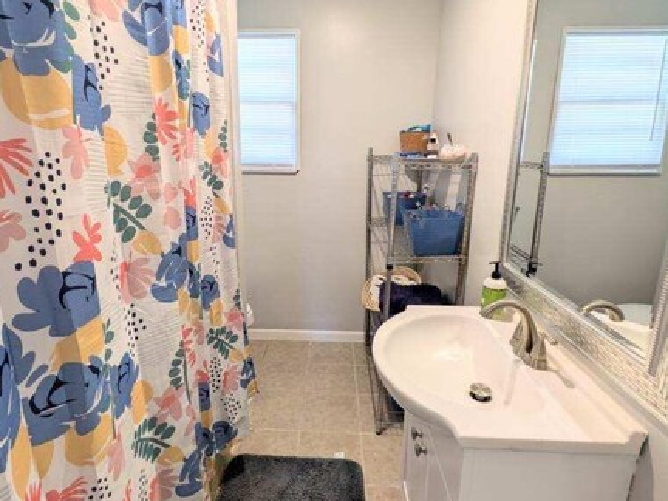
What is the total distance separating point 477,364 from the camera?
126 cm

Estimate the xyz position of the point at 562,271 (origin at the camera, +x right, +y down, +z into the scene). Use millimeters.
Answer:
(600, 54, 1084)

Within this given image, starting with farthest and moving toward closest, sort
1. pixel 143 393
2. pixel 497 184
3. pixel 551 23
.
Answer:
1. pixel 497 184
2. pixel 551 23
3. pixel 143 393

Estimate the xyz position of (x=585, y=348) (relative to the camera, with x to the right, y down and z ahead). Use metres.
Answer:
(0.57, 0.22, 0.95)

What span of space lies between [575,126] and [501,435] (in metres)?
0.77

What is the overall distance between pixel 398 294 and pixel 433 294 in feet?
0.63

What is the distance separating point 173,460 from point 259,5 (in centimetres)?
248

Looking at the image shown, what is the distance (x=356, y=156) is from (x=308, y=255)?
2.46 ft

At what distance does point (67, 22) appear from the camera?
1.99 ft

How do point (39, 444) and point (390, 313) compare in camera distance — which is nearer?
point (39, 444)

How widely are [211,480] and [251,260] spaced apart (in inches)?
58.4

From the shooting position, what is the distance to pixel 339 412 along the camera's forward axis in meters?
2.21

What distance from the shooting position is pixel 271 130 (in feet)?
8.49

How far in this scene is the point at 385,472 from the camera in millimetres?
1830

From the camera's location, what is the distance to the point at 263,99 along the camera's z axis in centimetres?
254

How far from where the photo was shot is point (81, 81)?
649 millimetres

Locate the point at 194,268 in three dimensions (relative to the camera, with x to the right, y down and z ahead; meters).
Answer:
(-0.45, 0.06, 1.24)

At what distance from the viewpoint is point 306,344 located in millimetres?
2884

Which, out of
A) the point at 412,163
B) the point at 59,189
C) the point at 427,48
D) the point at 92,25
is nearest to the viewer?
the point at 59,189

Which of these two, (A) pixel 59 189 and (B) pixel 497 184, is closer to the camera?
(A) pixel 59 189

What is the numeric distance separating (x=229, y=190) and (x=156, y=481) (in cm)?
99

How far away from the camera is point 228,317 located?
1590 millimetres

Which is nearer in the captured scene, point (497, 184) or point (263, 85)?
point (497, 184)
